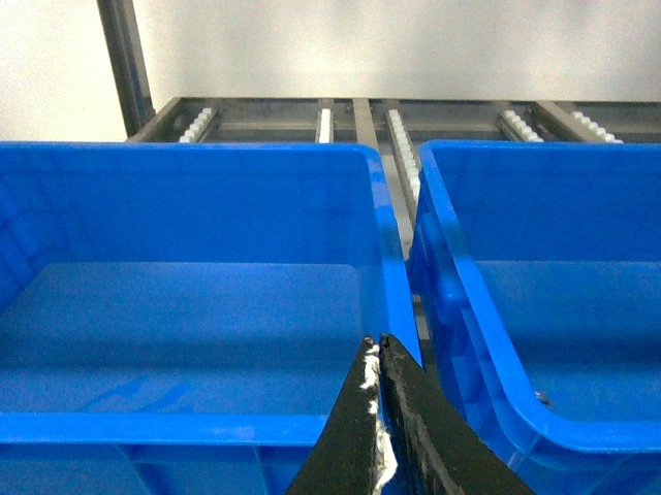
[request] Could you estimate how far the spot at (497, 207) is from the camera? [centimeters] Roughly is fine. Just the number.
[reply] 47
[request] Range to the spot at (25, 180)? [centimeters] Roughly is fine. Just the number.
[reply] 45
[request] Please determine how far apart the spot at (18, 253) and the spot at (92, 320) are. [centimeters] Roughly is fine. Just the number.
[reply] 12
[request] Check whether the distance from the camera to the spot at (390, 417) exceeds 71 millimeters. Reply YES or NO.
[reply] YES.
